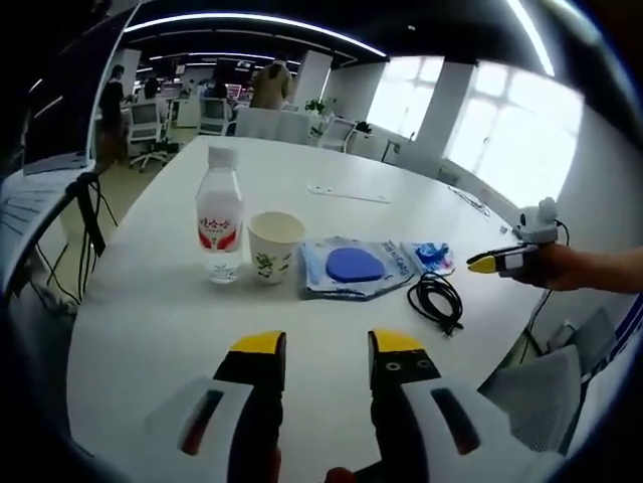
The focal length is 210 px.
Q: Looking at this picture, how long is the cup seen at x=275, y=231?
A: 91mm
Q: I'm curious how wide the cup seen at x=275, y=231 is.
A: 58mm
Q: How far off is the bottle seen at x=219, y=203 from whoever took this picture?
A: 189mm
